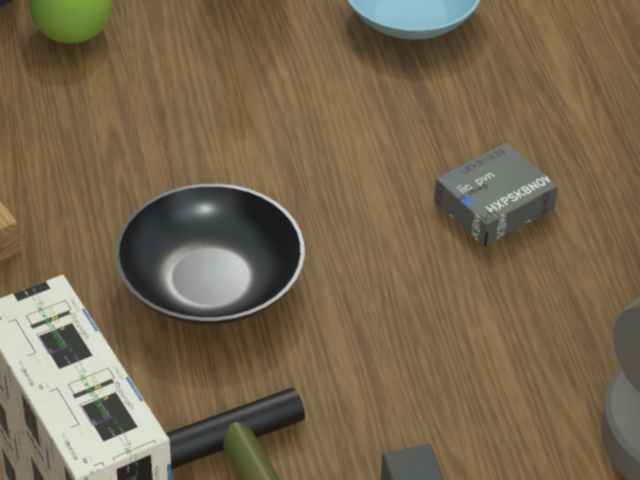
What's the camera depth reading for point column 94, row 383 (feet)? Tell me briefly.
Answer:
3.8ft.
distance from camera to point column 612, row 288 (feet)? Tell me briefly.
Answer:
That's 4.9ft.
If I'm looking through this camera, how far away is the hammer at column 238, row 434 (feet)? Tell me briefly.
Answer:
It's roughly 4.4ft from the lens.
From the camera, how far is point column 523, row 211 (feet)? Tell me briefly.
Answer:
Maybe 5.0ft.
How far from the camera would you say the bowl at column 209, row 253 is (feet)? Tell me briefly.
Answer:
I'd estimate 4.9ft.
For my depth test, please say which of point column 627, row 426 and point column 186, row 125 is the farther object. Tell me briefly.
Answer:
Farther: point column 186, row 125
